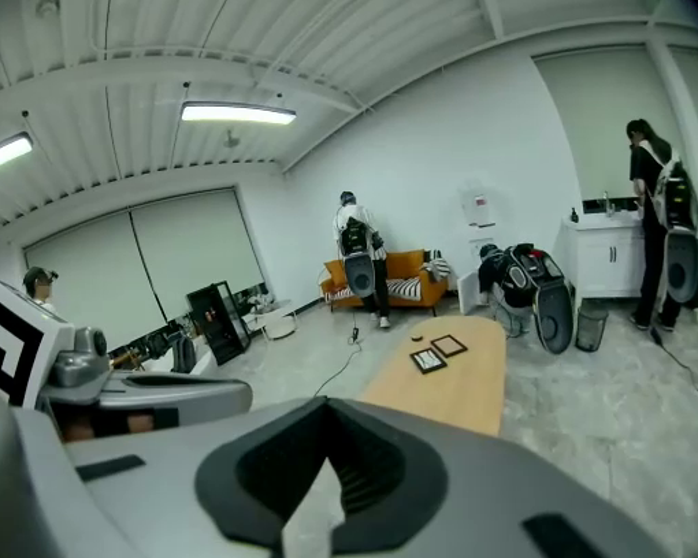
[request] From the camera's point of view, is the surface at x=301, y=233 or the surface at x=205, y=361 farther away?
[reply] surface at x=301, y=233
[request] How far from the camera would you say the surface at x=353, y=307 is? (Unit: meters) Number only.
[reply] 3.10
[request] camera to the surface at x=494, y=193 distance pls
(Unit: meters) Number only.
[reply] 1.82
